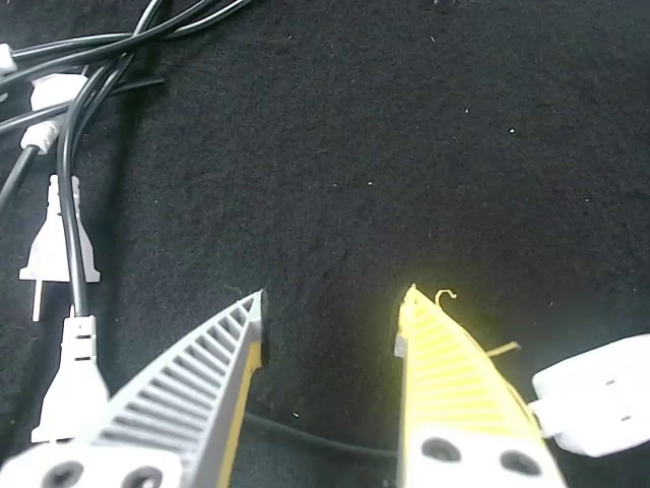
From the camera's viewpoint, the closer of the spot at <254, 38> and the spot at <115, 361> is the spot at <115, 361>.
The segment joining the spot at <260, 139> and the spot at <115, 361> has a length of 11 cm.
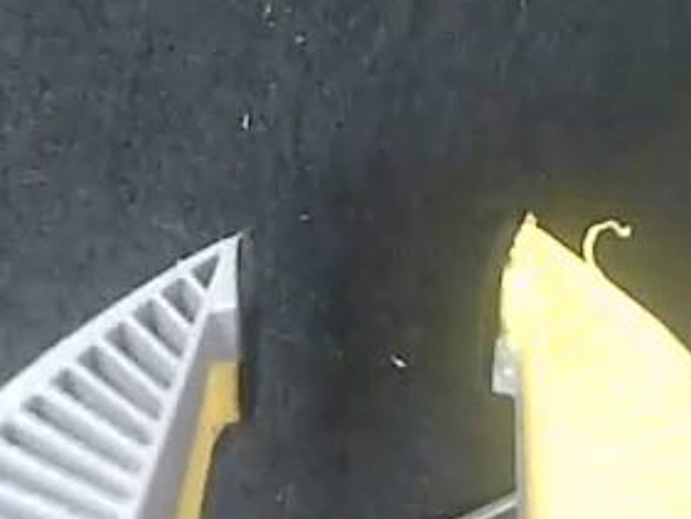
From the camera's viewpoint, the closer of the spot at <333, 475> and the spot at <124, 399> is the spot at <124, 399>.
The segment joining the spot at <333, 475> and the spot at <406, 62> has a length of 5 cm.
